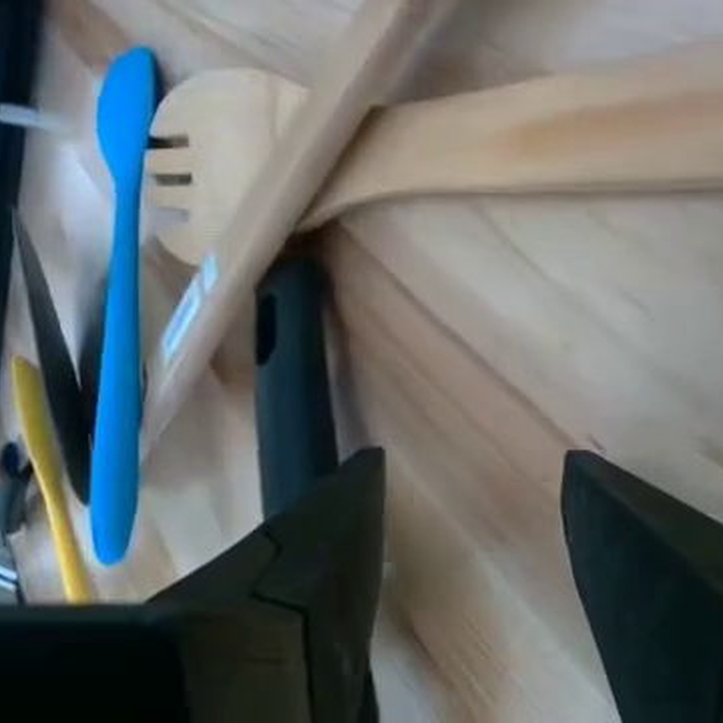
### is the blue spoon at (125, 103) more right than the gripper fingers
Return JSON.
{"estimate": false}

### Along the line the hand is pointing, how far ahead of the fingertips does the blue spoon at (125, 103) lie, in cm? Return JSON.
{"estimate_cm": 17.2}

